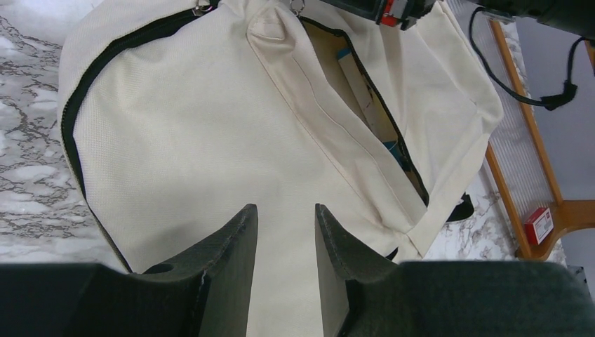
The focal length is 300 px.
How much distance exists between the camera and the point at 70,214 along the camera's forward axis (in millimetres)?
209

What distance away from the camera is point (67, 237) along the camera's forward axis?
20.7 centimetres

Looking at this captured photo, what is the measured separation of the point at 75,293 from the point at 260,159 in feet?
0.671

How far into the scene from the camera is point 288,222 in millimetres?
249

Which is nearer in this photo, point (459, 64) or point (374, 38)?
point (374, 38)

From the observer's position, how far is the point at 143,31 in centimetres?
18.6

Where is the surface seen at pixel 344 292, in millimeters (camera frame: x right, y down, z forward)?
(7, 20, 50)

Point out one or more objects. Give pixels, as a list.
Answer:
- flat blue-edged box [354, 81]

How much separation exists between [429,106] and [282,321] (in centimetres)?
25.2

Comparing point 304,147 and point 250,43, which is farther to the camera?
point 304,147

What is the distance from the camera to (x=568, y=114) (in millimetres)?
590

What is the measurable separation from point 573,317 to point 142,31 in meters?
0.223

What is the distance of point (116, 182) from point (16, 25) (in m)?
0.138

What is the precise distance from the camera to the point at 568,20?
0.148 meters

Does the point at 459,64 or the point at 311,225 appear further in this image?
the point at 459,64

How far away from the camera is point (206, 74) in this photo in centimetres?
20.8

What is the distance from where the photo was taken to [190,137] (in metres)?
0.206

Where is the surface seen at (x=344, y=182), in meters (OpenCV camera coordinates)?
(0.040, 0.010, 0.276)
